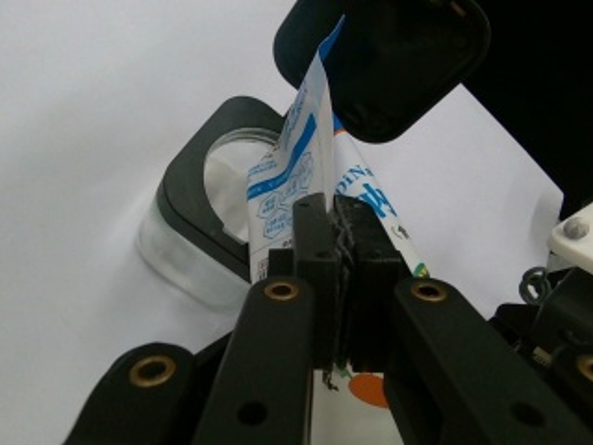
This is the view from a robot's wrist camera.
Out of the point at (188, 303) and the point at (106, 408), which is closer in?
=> The point at (106, 408)
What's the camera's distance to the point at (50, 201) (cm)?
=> 20.7cm
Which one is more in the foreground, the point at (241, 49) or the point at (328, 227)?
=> The point at (328, 227)
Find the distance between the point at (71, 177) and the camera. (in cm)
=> 21.5cm
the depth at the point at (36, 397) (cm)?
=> 17.6cm
